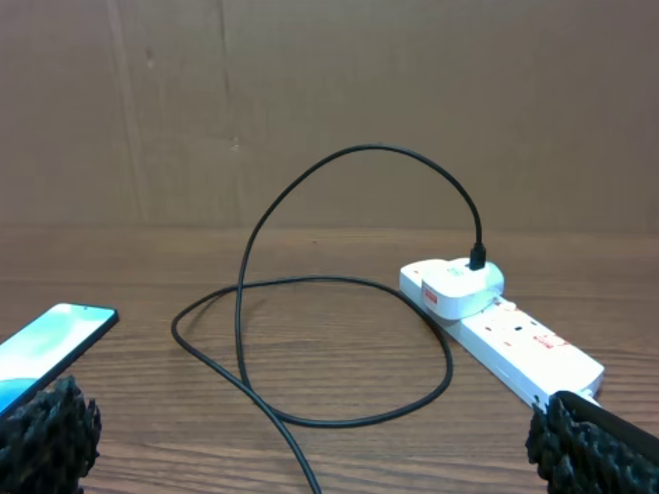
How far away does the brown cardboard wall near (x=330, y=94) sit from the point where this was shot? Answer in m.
0.569 m
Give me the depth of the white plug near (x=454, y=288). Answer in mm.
386 mm
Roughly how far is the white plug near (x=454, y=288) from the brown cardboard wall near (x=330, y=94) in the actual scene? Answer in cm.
31.0 cm
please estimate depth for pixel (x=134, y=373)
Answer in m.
0.374 m
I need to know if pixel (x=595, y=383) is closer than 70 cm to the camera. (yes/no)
Yes
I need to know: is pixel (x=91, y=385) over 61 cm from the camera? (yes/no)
No
